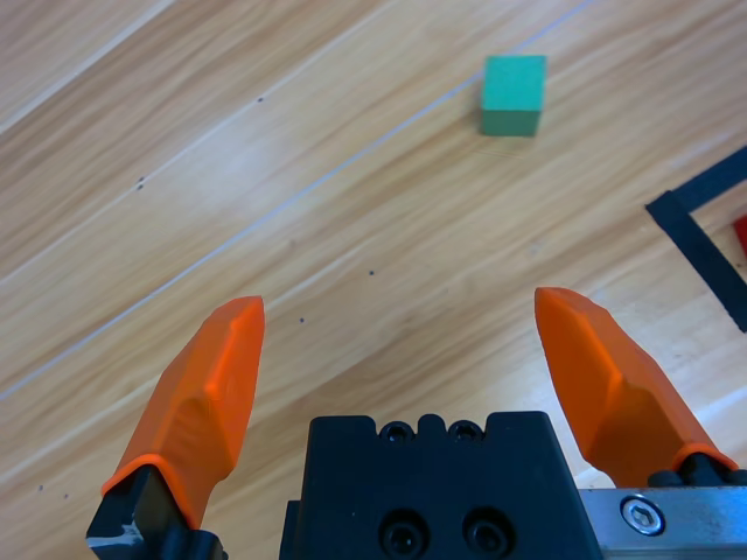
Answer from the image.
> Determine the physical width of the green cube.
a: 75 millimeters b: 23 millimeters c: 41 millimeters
c: 41 millimeters
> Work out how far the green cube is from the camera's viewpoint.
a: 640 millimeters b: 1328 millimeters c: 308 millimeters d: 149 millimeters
c: 308 millimeters
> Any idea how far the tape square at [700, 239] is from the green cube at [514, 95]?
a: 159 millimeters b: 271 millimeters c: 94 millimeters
a: 159 millimeters
